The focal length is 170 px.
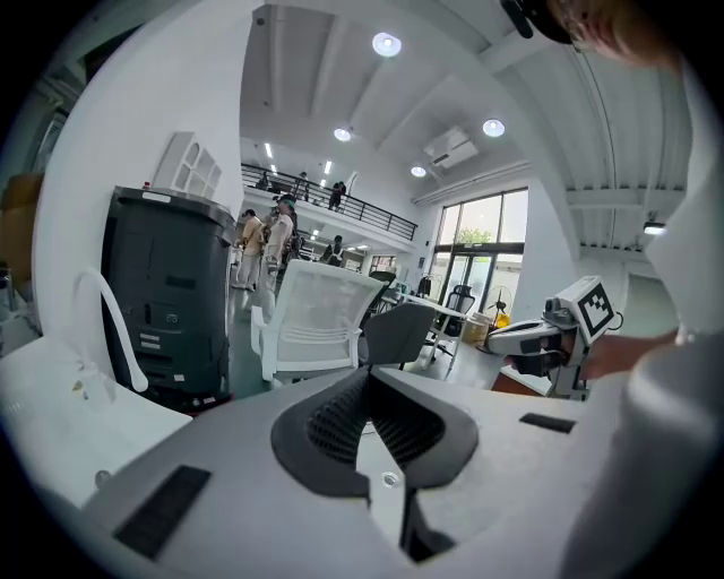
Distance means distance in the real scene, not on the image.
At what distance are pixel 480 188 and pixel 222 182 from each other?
6220 millimetres

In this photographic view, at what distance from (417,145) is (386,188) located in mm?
1949

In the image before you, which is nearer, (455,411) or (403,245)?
(455,411)

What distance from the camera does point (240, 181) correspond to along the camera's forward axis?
2687 mm

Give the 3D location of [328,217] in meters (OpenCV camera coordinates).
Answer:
(-1.205, -2.295, 5.383)

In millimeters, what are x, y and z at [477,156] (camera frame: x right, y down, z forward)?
(3374, -3886, 3791)

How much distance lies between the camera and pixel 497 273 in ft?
13.096

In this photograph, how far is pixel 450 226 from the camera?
5.661 metres

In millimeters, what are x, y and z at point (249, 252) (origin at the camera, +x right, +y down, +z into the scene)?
(-2069, -606, 2690)

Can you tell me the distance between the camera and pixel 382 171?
564.8 centimetres

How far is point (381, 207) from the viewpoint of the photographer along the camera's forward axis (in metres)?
6.186

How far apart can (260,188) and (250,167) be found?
0.814m

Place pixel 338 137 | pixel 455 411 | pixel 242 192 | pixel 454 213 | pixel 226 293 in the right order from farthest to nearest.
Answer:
pixel 454 213 → pixel 338 137 → pixel 242 192 → pixel 226 293 → pixel 455 411

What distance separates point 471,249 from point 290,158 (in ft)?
21.750

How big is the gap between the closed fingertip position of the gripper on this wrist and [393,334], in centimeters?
81.1

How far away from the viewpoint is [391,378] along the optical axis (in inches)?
3.45

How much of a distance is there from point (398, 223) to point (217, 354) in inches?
269.15

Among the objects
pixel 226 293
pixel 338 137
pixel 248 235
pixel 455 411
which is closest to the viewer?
pixel 455 411

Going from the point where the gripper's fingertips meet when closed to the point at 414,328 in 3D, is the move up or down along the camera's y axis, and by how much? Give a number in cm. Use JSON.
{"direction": "down", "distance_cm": 17.9}

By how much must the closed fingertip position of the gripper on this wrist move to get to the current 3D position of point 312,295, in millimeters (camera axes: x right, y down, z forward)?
(-216, -16, 555)

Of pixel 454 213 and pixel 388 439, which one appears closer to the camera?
pixel 388 439

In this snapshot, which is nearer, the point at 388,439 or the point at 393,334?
the point at 388,439

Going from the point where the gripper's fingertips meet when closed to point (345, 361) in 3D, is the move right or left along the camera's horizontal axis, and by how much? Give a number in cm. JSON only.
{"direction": "left", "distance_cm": 10.6}

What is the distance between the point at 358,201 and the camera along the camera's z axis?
576.9cm

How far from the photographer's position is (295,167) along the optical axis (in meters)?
4.930

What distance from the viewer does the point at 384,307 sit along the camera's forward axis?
390.9 centimetres

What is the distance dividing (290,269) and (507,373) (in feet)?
5.261
